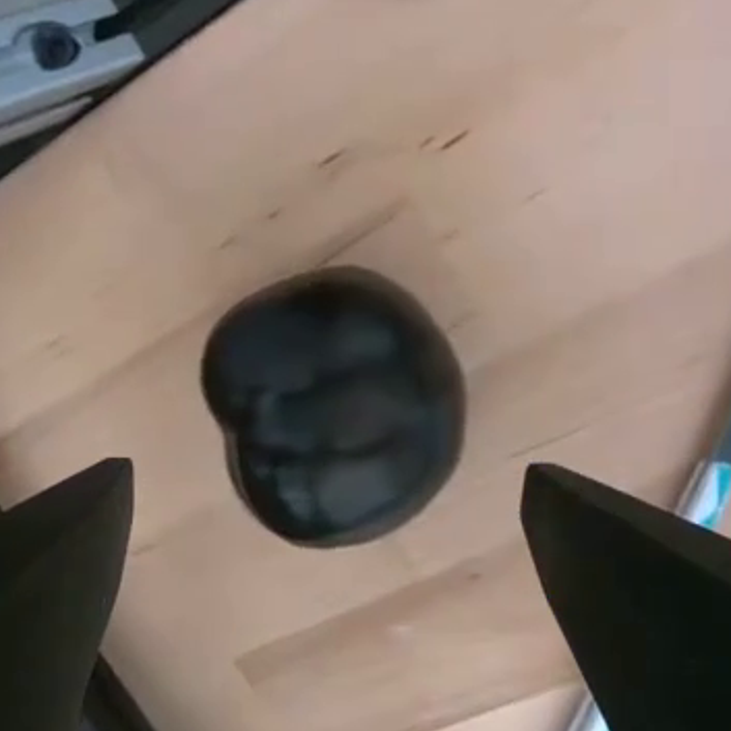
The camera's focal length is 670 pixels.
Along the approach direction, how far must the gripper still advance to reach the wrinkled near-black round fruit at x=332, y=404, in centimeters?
1.4 cm
